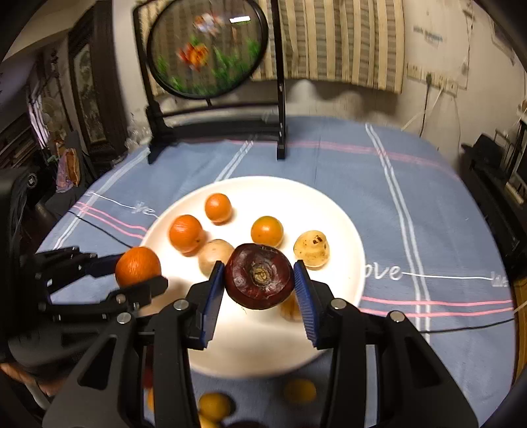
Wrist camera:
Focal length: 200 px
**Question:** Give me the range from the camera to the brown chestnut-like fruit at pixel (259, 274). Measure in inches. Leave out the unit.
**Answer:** 4.3

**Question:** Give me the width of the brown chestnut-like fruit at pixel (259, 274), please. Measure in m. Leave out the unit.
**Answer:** 0.039

